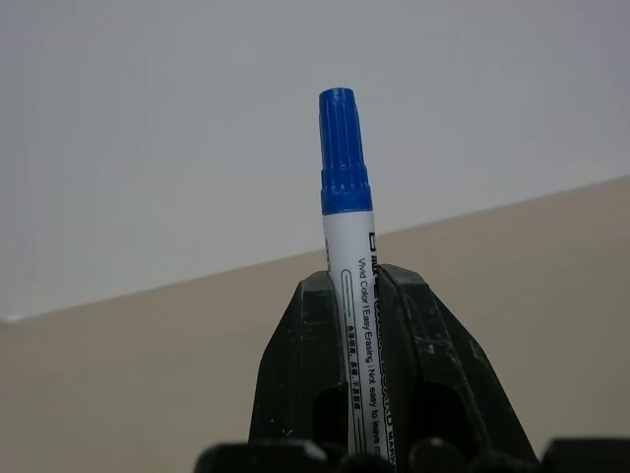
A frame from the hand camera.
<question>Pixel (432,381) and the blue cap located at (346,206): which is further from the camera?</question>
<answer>blue cap located at (346,206)</answer>
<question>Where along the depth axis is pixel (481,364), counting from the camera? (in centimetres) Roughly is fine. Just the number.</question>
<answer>6</answer>
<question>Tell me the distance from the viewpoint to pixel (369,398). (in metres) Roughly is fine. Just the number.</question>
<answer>0.09</answer>
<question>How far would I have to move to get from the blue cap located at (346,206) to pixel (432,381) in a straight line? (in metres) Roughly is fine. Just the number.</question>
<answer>0.05</answer>
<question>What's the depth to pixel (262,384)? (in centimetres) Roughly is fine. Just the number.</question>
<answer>6</answer>
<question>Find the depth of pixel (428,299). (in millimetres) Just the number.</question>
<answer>75</answer>
